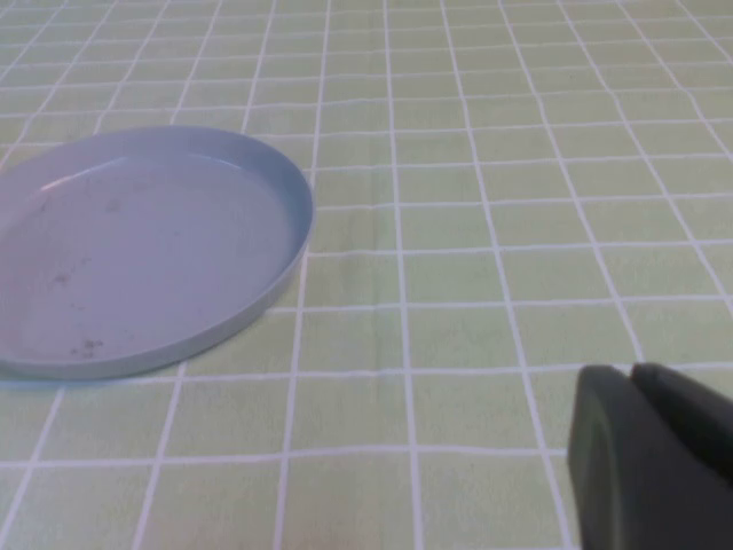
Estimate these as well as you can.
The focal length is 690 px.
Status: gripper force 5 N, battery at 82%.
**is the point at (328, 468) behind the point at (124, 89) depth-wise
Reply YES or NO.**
NO

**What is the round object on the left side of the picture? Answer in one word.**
Plate

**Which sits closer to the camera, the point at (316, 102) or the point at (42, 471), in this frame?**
the point at (42, 471)

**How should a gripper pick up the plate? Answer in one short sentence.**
Grip it by the raised rim and keep it level while lifting.

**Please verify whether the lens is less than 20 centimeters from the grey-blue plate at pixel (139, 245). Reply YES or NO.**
NO

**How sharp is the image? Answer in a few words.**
Slightly soft and grainy.

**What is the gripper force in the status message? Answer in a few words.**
5 N

